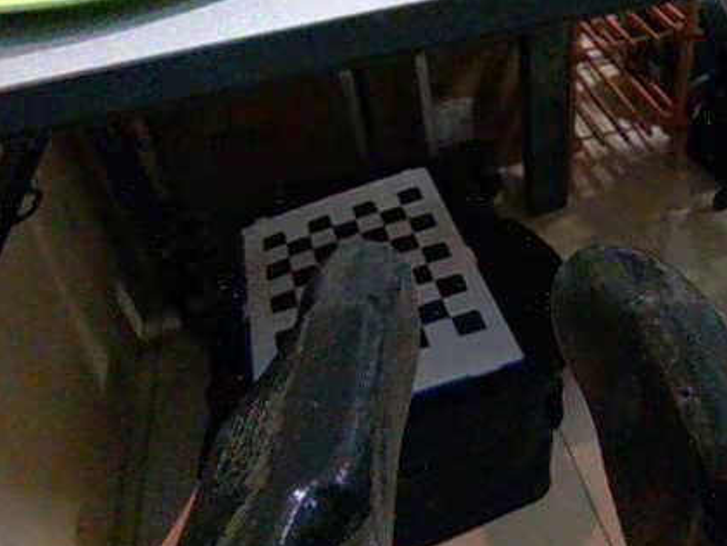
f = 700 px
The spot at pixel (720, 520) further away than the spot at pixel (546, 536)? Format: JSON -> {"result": false}
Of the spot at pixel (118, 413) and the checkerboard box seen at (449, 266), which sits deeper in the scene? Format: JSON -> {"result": "spot at pixel (118, 413)"}
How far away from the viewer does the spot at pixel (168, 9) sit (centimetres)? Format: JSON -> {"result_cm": 25.3}
